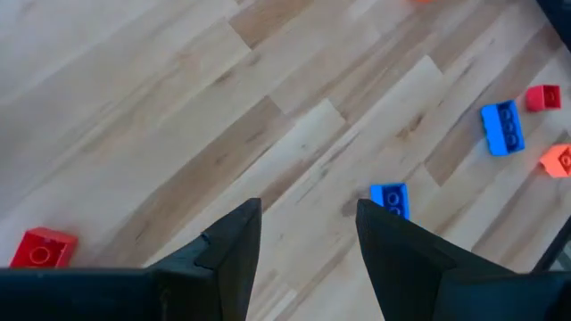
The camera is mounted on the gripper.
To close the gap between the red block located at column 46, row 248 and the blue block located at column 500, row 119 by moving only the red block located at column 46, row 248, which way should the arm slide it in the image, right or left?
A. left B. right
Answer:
B.
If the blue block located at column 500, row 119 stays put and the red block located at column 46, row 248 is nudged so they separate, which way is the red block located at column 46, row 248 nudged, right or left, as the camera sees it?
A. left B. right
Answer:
A.
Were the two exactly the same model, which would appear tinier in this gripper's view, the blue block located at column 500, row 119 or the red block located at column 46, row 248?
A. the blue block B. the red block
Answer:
A.
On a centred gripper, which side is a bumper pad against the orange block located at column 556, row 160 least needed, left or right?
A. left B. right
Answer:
A.
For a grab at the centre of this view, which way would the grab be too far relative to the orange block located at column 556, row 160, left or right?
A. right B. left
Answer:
B.
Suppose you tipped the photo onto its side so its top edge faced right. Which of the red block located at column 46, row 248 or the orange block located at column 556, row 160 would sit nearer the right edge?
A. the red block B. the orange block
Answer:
B.
